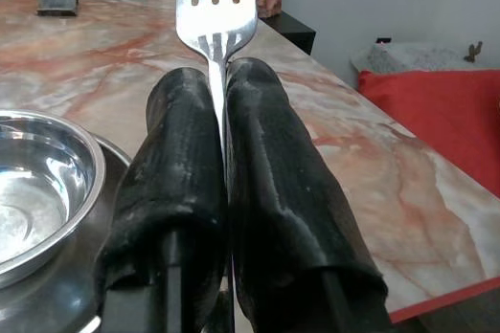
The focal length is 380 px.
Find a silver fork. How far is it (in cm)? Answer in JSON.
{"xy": [215, 30], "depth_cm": 10.9}
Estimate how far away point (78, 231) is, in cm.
20.5
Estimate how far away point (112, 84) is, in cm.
41.9
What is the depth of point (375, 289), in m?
0.068
